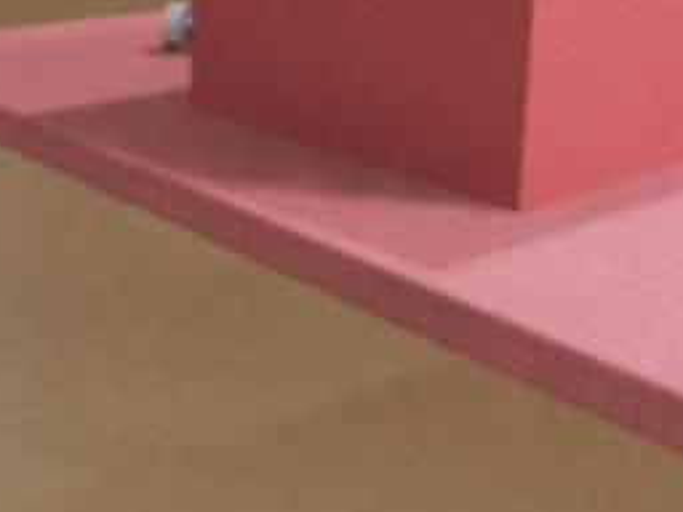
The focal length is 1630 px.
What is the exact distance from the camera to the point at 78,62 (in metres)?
1.252

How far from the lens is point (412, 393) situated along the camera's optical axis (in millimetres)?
2247

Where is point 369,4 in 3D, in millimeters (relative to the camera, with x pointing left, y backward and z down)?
(-17, -996, -155)

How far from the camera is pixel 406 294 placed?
0.843m

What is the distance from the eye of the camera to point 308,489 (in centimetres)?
198.3

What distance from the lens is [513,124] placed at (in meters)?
0.933

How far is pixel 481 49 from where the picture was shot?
0.938 m

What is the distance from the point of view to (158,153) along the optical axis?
1.034m

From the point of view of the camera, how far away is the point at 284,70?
3.497 ft

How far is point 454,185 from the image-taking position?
0.977m
